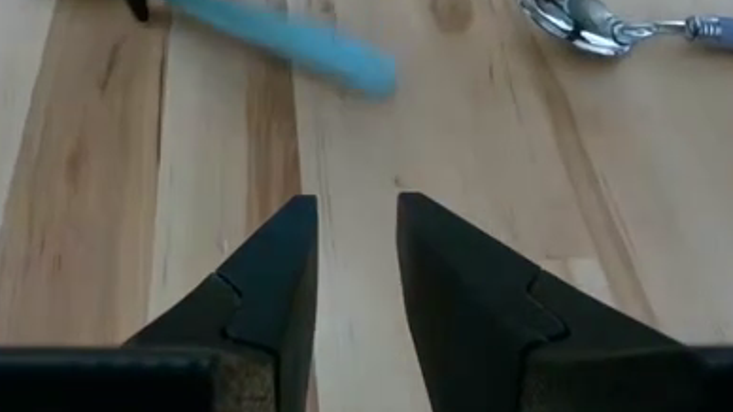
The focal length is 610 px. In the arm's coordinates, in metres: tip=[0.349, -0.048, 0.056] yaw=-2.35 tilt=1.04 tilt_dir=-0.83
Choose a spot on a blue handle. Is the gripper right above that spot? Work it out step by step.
Blue handle: pixel (288, 42)
Where the gripper would land: (329, 351)
Error right in the image: about -0.013 m
Error up in the image: about 0.107 m
Image right, in the arm's axes = (cos(yaw), sin(yaw)) = (cos(-2.35), sin(-2.35)) = (-0.703, -0.711)
Image up, in the arm's axes = (-sin(yaw), cos(yaw)) = (0.711, -0.703)
Move = error right * image right + error up * image up = -0.013 * (-0.703, -0.711) + 0.107 * (0.711, -0.703) = (0.085, -0.066) m
Goal = tip + move = (0.349, -0.048) + (0.085, -0.066) = (0.434, -0.114) m
Distance to move = sqrt(0.085^2 + (-0.066)^2) = 0.108 m
Lined up (within 0.02 m)? 0.108 >= 0.02, so no
